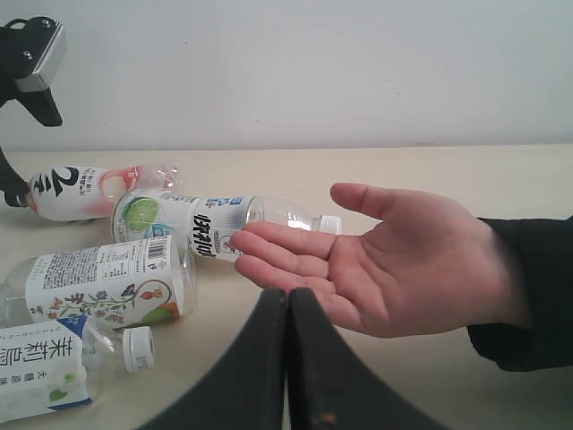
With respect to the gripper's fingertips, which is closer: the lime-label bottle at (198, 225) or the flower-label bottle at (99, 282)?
The flower-label bottle
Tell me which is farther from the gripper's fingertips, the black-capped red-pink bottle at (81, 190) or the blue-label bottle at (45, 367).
The black-capped red-pink bottle
